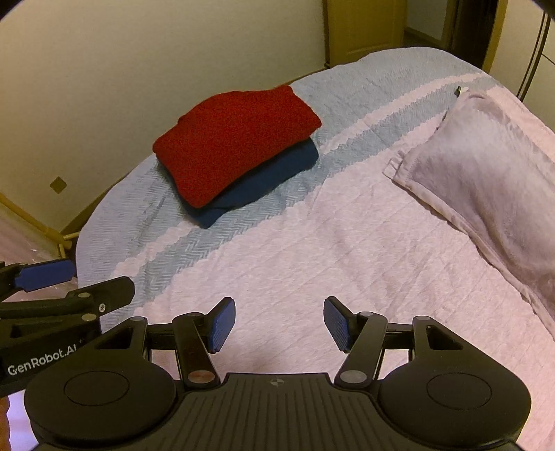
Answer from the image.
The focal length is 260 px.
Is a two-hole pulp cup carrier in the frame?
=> No
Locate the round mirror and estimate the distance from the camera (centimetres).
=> Not in this picture
Is there a folded red knit sweater in this image?
=> Yes
How far does the folded dark blue garment lie from the point of view of this shot, in centimetres? Leave out the unit.
=> 49.8
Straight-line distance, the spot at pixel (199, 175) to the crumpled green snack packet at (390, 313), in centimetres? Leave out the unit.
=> Not in view
Estimate, in the real 3D scene, the distance from the spot at pixel (325, 107) to the spot at pixel (264, 81). (Unit: centimetres) Leave out the unit.
=> 113.7
